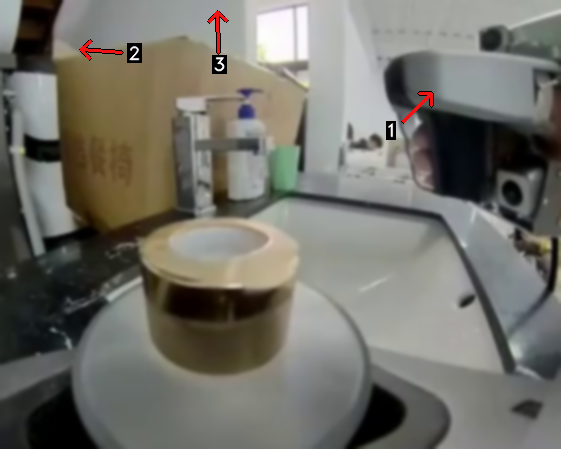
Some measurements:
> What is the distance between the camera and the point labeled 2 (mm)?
Approximately 1148 millimetres.
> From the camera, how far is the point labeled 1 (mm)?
Its depth is about 104 millimetres.
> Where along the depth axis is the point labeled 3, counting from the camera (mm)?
Roughly 830 millimetres from the viewpoint.
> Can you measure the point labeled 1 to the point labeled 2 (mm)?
About 2052 millimetres apart.
